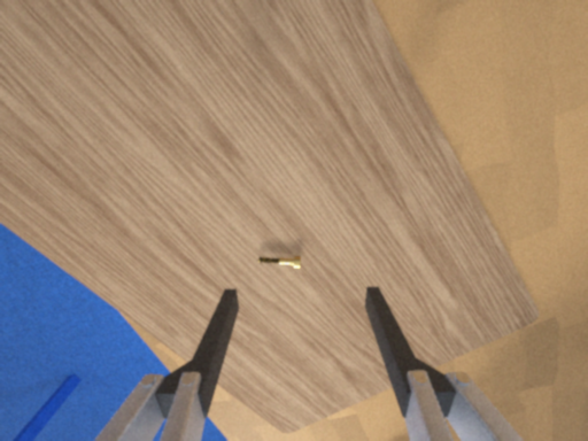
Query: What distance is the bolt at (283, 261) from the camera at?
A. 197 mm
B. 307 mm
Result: A
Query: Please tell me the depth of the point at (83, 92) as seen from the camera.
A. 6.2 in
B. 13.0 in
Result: A
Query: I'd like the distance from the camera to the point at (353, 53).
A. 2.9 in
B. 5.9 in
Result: B
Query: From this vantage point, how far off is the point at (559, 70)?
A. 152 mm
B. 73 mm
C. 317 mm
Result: A
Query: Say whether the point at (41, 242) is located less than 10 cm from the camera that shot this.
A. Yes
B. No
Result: B
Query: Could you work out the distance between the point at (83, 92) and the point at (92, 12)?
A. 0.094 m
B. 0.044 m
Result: B
